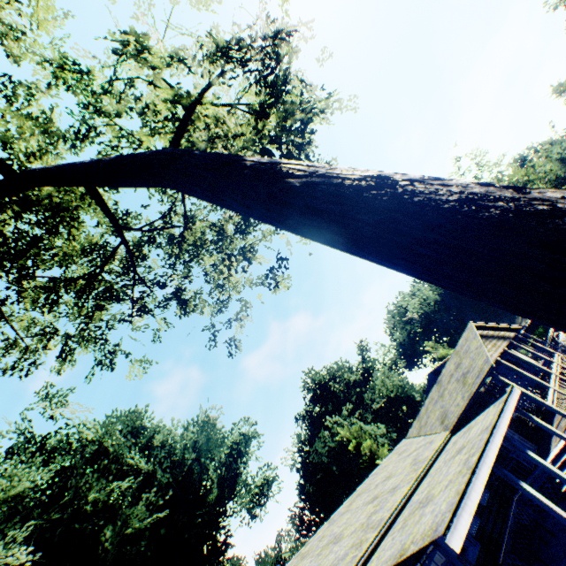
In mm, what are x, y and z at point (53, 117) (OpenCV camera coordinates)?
(-6918, -4999, 8531)

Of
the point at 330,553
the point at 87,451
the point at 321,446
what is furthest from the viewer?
the point at 321,446

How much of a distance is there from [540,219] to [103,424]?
42.3 m

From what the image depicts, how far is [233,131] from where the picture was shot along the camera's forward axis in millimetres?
9047

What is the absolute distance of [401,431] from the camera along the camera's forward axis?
4866 cm

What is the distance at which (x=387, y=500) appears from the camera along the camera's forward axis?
37.4 feet

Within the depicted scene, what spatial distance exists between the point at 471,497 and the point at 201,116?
1110 centimetres

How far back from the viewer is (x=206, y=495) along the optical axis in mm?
37438

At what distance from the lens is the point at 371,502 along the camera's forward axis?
12.6 meters

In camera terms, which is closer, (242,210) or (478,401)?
(242,210)

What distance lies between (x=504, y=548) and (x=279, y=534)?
70.3 m

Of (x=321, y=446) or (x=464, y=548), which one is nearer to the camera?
(x=464, y=548)

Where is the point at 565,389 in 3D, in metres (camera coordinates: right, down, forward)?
(14.57, 5.50, 14.59)

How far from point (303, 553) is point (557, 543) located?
986cm

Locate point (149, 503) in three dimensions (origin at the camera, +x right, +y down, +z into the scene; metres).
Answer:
(-14.17, 23.49, 30.12)

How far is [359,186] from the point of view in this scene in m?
1.76

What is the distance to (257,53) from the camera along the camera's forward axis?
272 inches

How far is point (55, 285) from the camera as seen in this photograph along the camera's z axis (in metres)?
7.91

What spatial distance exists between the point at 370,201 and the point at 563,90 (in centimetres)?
10170

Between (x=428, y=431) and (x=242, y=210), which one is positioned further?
(x=428, y=431)

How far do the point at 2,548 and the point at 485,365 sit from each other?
33455mm

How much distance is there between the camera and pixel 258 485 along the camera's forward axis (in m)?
35.2

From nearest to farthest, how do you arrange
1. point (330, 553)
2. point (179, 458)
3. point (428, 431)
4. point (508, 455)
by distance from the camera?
point (330, 553) < point (508, 455) < point (428, 431) < point (179, 458)
